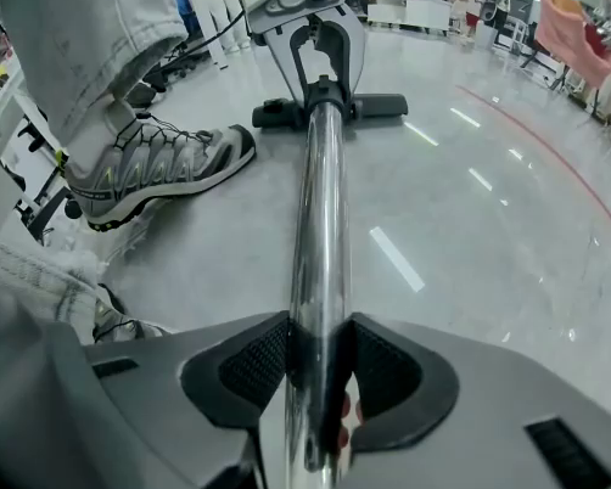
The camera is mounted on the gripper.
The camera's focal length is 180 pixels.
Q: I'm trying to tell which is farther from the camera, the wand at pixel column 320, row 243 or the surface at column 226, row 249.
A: The surface at column 226, row 249 is the farther one.
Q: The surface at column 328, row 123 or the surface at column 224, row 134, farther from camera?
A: Farther: the surface at column 224, row 134
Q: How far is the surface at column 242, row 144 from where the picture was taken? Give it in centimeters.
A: Estimated at 23 centimetres.
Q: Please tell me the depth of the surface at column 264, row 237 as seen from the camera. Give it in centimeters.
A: I'd estimate 20 centimetres.
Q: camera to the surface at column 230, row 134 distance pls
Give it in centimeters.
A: It's 22 centimetres away.
